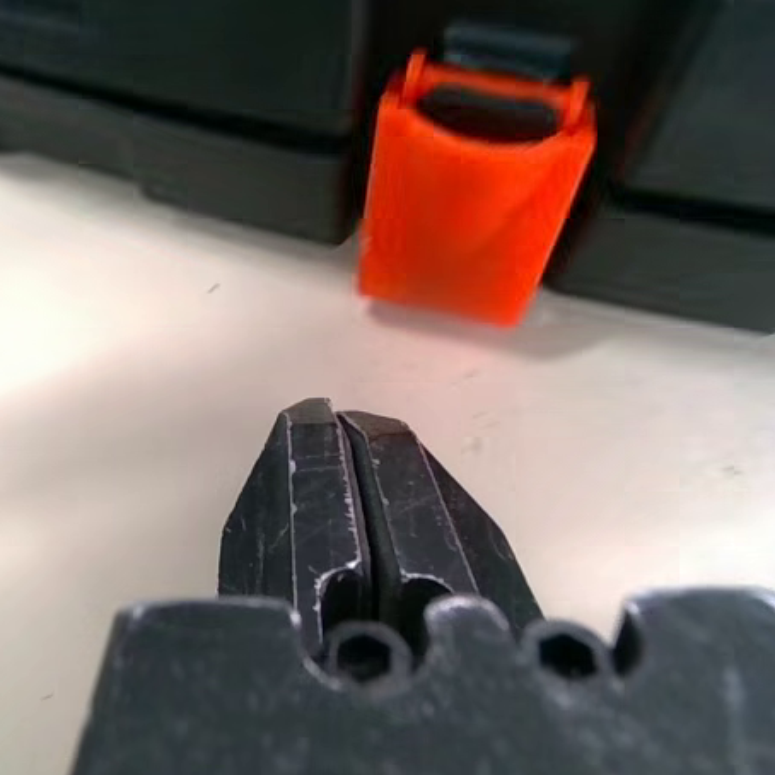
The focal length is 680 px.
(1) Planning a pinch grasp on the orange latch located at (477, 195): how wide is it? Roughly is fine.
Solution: 3 centimetres
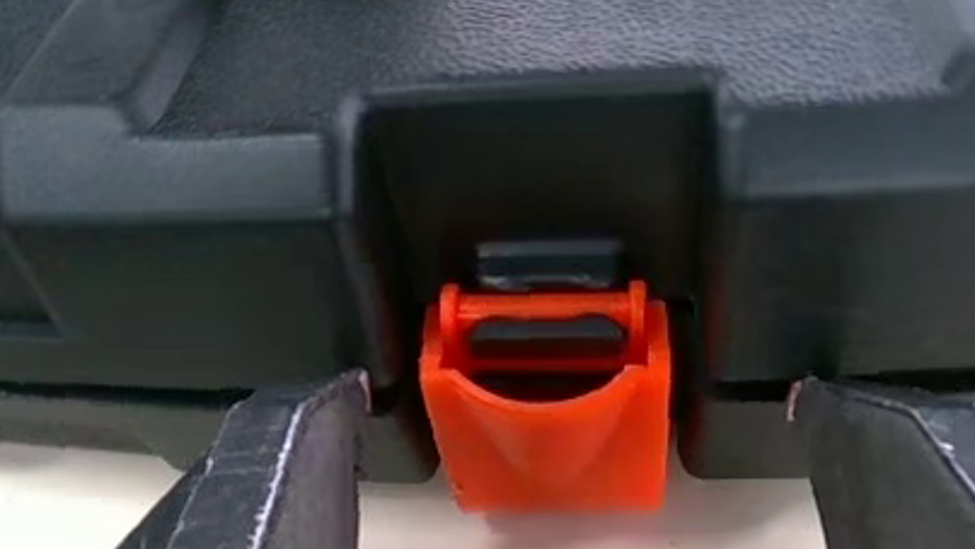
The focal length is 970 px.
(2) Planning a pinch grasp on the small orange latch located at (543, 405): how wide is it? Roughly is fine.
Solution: 3 centimetres
